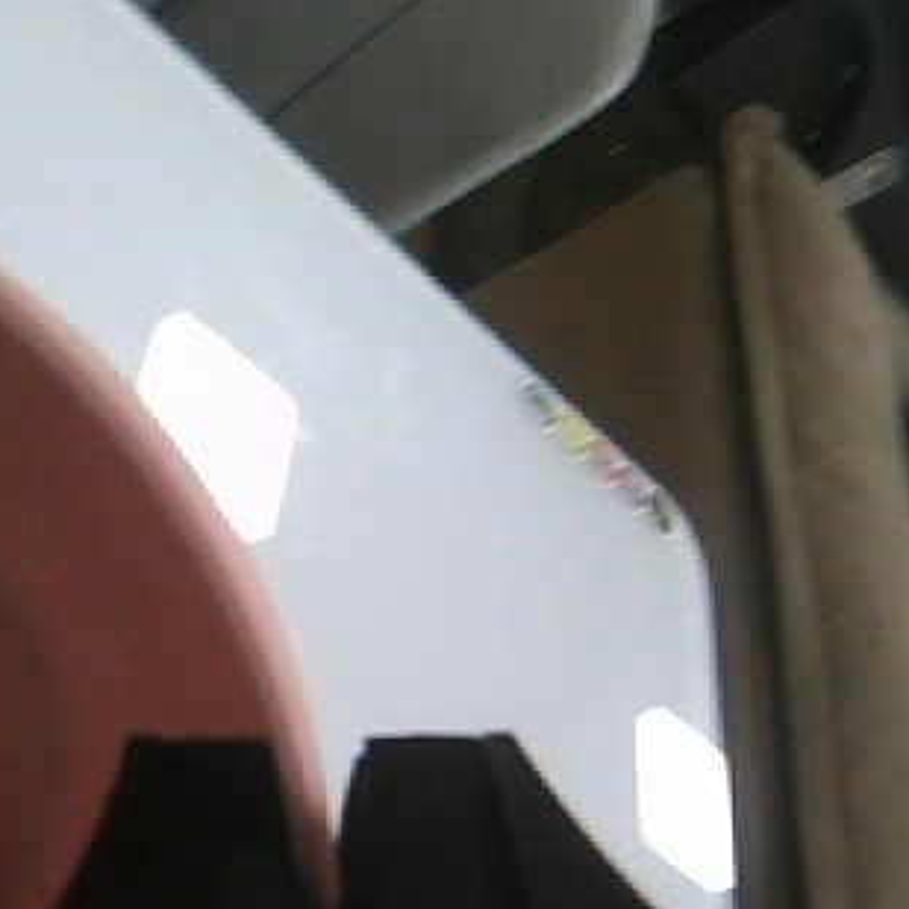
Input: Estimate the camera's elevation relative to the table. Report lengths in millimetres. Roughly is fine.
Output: The camera is at 335 millimeters.
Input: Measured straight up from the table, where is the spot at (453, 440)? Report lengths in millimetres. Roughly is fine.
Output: Its height is 0 millimeters.
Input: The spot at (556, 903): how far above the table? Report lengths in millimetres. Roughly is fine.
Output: It's 285 millimeters up.
